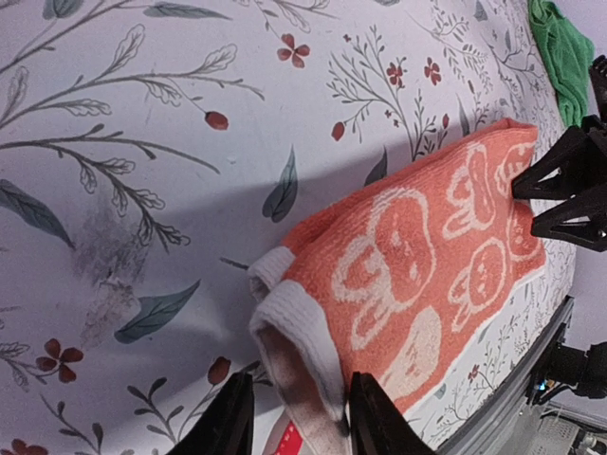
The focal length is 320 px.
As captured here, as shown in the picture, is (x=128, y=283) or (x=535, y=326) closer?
(x=128, y=283)

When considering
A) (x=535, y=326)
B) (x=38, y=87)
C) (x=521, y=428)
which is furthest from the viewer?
(x=521, y=428)

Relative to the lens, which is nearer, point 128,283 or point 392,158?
point 128,283

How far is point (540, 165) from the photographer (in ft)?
0.636

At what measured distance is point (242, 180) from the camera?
10.3cm

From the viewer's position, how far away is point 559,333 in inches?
16.74

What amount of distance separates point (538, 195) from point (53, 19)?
1.009 ft

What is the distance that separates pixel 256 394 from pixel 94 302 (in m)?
0.069

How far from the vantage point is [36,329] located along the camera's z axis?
0.069 meters

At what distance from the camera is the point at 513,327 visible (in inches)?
10.46

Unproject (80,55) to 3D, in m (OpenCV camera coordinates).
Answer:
(-0.065, -0.049, 0.071)

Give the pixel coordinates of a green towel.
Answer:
(564, 57)

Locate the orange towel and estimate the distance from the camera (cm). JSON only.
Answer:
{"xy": [417, 257], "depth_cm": 13.0}

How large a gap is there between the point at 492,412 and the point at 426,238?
0.307 meters

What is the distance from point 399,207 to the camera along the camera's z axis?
0.117 metres

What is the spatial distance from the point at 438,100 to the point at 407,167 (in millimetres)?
56

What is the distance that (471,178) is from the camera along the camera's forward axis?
0.502 feet

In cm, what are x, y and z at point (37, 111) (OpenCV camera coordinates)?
(-7.4, -3.1, 6.6)

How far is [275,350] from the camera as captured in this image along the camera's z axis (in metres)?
0.090
